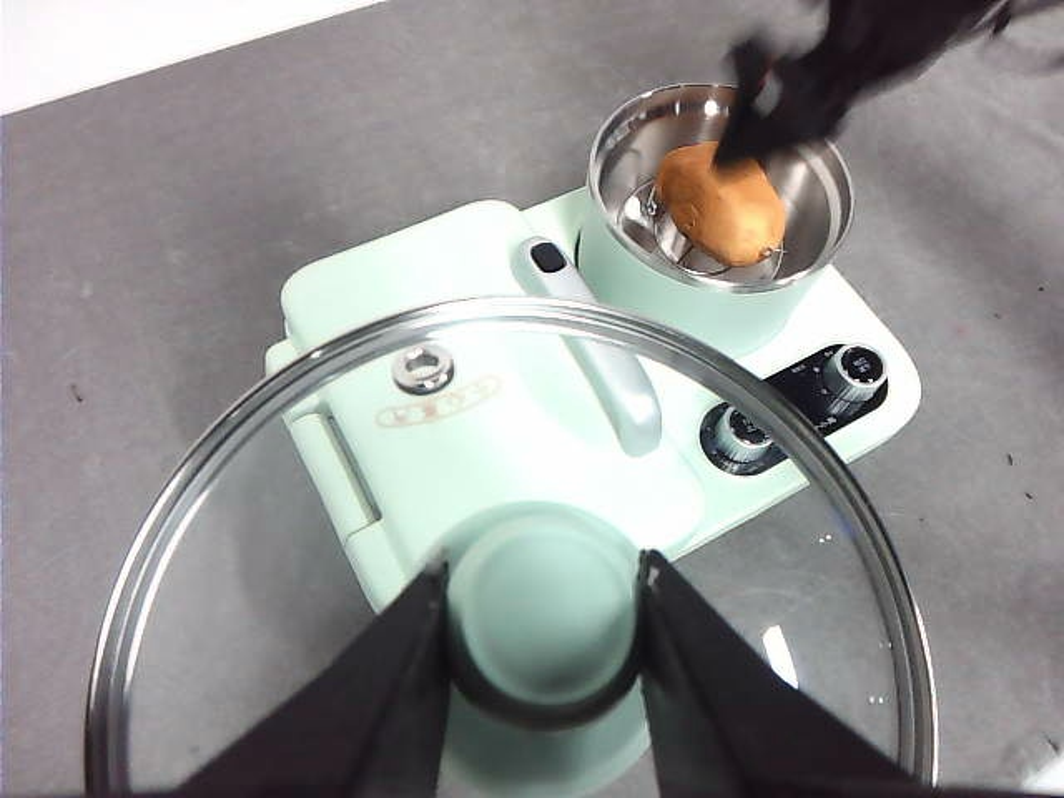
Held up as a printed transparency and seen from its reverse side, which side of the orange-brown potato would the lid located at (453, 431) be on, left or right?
Right
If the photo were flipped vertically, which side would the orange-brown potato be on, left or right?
Right
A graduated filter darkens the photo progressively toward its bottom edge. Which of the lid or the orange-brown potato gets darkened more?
The lid
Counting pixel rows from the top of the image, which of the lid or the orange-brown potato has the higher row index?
The lid
